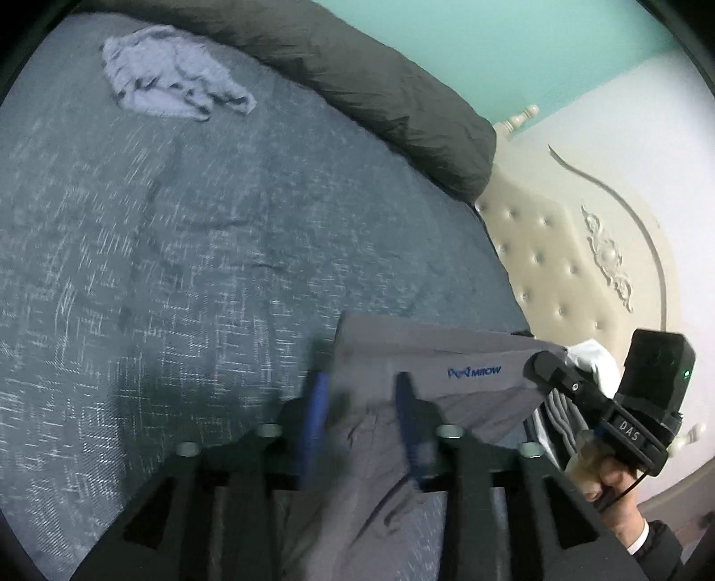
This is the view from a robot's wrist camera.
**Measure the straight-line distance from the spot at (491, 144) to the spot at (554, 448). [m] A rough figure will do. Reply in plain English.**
roughly 0.84 m

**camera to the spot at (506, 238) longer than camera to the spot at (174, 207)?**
yes

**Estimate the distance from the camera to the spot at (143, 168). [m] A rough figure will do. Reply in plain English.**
It's roughly 0.15 m from the lens.

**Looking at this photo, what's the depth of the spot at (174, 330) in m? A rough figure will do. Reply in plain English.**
0.13 m.

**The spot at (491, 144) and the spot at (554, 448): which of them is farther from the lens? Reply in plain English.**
The spot at (491, 144) lies farther out.

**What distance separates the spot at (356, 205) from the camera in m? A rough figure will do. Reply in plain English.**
Somewhere near 0.36 m.

